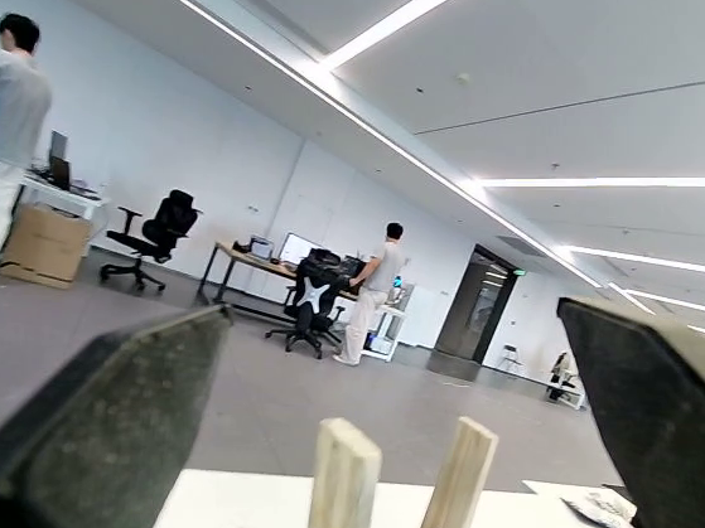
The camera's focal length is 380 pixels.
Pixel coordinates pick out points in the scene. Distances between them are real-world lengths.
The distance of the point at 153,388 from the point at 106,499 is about 0.7 inches.
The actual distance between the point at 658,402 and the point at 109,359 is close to 3.4 inches.
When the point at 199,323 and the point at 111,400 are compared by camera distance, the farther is the point at 199,323.
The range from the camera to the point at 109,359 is 2.3 inches.
